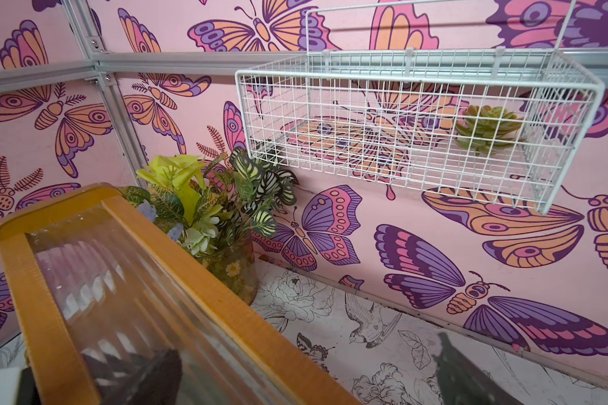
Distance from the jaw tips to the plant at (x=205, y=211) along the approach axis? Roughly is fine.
Approx. 12 in.

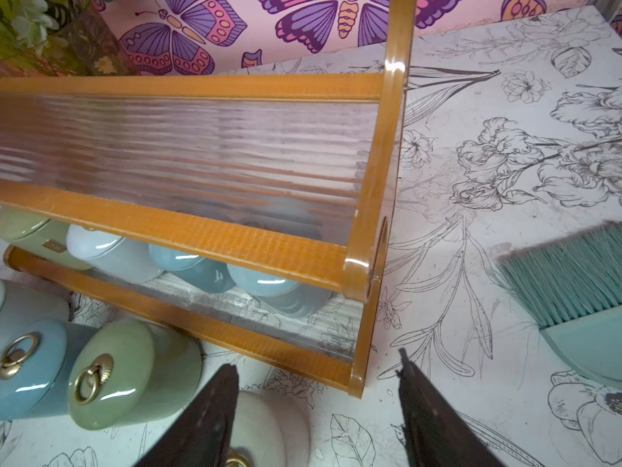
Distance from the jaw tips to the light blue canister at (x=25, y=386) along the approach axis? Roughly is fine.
Approx. 3 in.

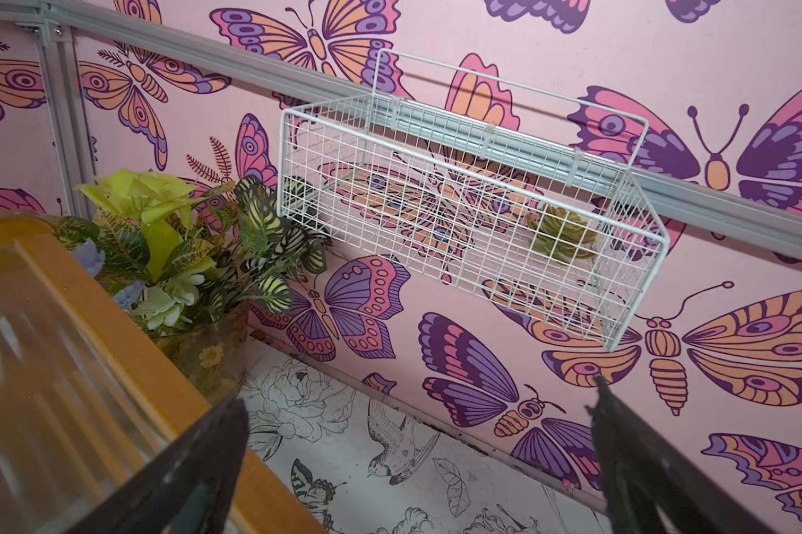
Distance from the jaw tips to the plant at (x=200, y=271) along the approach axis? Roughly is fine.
Approx. 10 in.

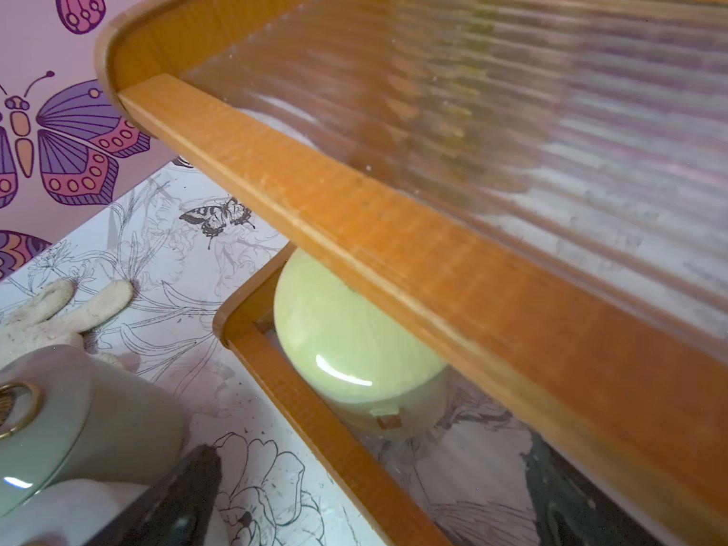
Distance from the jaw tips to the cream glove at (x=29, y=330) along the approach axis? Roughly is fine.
Approx. 6 in.

